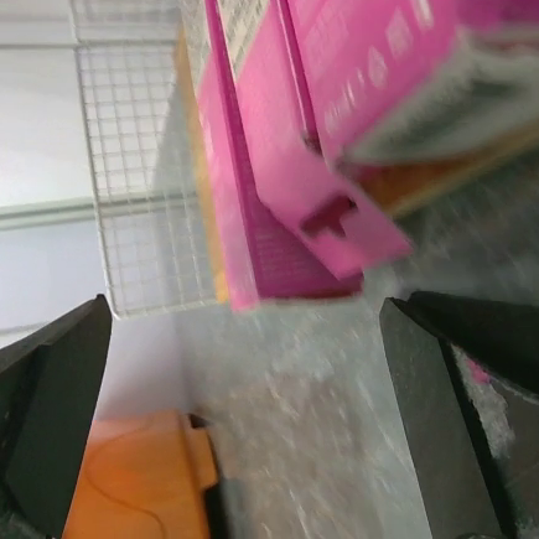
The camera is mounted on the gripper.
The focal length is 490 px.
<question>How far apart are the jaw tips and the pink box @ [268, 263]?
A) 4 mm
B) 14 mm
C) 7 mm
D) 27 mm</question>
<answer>D</answer>
